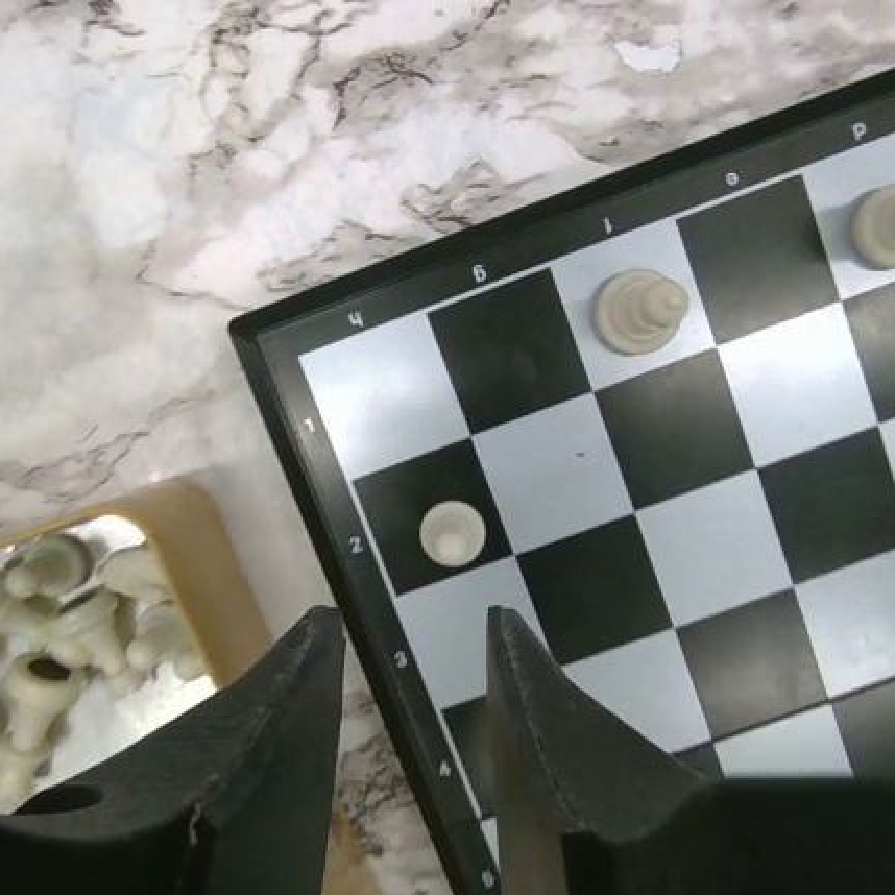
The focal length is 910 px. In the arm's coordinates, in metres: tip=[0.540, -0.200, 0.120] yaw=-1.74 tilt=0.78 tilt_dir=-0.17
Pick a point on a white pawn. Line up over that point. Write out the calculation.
White pawn: at (53, 568)
Where the gripper would land: (426, 558)
Error right in the image ≈ -0.098 m
Error up in the image ≈ -0.005 m
Image right, in the arm's axes = (cos(yaw), sin(yaw)) = (cos(-1.74), sin(-1.74)) = (-0.168, -0.986)
Image up, in the arm's axes = (-sin(yaw), cos(yaw)) = (0.986, -0.168)
Move = error right × image right + error up × image up = -0.098 × (-0.168, -0.986) + (-0.005) × (0.986, -0.168) = (0.012, 0.097) m
Goal = tip + move = (0.540, -0.200) + (0.012, 0.097) = (0.552, -0.103) m
Length of the move = √(0.012² + 0.097²) = 0.098 m
Lined up to begin with (within 0.02 m)? 0.098 ≥ 0.02, so no
